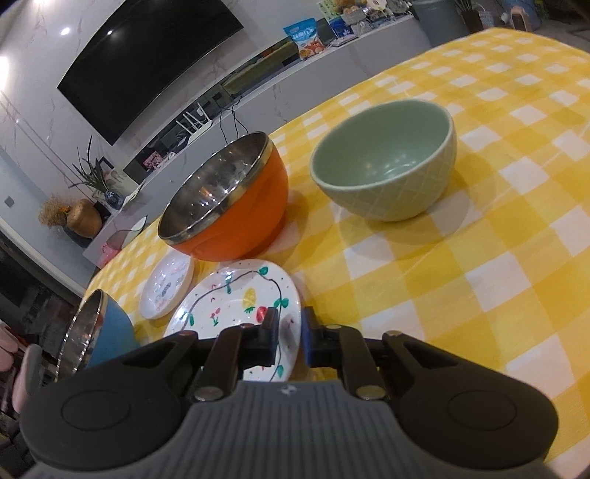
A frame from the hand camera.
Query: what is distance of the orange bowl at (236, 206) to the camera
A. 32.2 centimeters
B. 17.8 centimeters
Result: B.
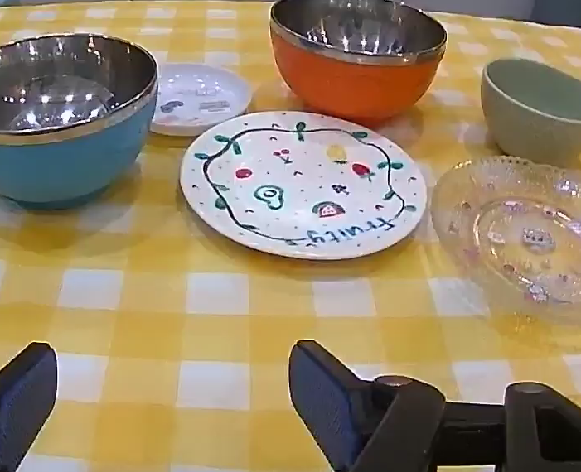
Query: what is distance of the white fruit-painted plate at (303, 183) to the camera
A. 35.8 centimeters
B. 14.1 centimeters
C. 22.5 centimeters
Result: A.
